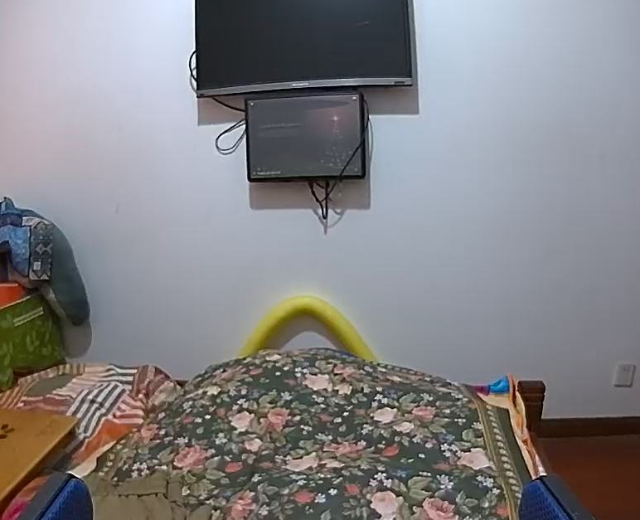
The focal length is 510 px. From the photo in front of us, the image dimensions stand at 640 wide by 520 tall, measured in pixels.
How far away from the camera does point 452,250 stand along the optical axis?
1739 millimetres

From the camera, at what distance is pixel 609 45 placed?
1551 millimetres

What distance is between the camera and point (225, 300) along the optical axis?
1859mm

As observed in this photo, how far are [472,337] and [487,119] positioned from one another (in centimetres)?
77.7

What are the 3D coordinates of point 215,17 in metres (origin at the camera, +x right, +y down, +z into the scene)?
(-0.350, -0.859, 1.631)

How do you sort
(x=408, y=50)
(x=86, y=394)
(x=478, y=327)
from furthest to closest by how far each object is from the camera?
(x=478, y=327)
(x=408, y=50)
(x=86, y=394)

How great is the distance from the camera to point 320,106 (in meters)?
1.639

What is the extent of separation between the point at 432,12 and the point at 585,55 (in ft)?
1.869

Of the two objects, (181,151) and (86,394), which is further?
(181,151)

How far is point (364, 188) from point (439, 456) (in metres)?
1.166

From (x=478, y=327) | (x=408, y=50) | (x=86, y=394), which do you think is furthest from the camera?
(x=478, y=327)

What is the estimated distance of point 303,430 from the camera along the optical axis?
2.729 ft

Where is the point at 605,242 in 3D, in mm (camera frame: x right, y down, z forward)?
(1037, -97, 1666)

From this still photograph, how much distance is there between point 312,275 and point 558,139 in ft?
3.300

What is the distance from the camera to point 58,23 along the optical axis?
69.61 inches

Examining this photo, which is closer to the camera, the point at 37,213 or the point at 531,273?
the point at 531,273

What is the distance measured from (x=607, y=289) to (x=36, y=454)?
6.095 ft

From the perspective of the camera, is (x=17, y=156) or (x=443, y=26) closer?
(x=443, y=26)

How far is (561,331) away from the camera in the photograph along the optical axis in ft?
5.692

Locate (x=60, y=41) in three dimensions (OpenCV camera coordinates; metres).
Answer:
(-1.035, -0.940, 1.779)

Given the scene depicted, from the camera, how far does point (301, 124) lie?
165.4 centimetres

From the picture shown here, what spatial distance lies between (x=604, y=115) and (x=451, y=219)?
710 mm

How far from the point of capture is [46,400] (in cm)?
112.4
